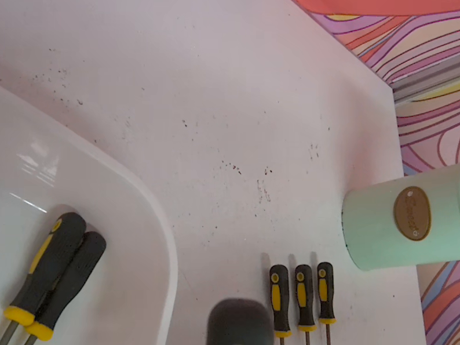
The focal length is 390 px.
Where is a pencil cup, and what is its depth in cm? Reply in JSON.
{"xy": [415, 218], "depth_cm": 43.9}
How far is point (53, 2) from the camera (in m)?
0.255
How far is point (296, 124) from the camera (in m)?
0.458
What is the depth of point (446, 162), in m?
0.714
